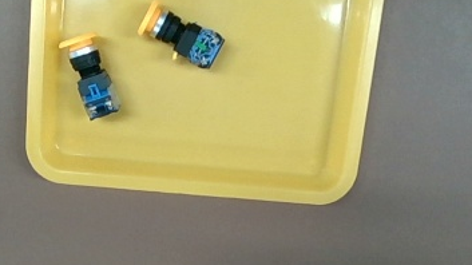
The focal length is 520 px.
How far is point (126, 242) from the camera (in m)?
0.562
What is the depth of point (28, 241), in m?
0.560
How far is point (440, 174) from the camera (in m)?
0.553
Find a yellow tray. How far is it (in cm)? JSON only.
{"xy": [282, 101], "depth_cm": 53.7}
